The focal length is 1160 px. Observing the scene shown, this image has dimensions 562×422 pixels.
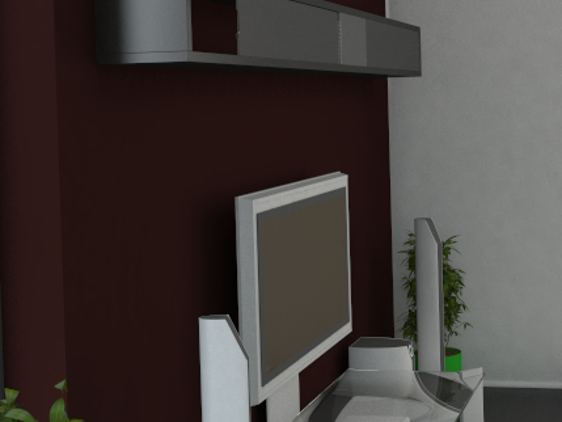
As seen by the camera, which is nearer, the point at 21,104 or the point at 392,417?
the point at 21,104

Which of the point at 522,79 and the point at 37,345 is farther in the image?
the point at 522,79

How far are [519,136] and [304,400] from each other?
2.45 metres

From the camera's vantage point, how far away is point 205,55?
369cm

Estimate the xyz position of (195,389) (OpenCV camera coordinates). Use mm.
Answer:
(-309, 660, 4433)

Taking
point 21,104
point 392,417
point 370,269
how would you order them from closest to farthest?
point 21,104
point 392,417
point 370,269

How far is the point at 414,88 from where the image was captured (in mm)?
7389

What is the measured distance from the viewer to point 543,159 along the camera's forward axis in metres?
7.17

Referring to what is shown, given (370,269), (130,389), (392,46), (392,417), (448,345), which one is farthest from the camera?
(448,345)

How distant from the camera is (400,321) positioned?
24.8 ft

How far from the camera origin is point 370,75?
6209 millimetres

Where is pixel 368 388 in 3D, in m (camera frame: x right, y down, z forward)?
(0.44, 0.87, 5.79)

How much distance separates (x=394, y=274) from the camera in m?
7.55

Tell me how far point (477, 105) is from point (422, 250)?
48.4 inches

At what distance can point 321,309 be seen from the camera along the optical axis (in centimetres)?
531

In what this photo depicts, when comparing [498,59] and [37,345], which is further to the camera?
[498,59]

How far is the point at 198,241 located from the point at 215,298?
283 mm

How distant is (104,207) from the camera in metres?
3.72

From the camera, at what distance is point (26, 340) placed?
354 cm

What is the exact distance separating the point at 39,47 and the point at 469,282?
4493 mm

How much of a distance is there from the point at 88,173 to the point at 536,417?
12.7 feet

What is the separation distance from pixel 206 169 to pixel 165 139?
0.39 m

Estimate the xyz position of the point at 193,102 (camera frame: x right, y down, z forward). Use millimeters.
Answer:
(-325, -406, 4391)
